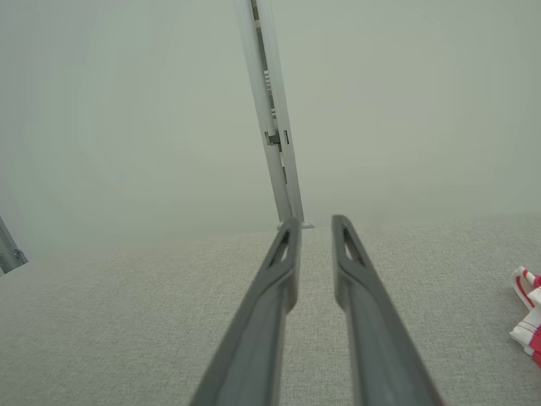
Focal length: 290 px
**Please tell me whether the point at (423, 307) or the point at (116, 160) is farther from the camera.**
The point at (116, 160).

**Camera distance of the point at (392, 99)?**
66.4 centimetres.

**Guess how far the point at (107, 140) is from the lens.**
89.4 centimetres.

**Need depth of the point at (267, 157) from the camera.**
80.3 centimetres.

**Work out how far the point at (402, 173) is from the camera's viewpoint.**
72.4 centimetres.

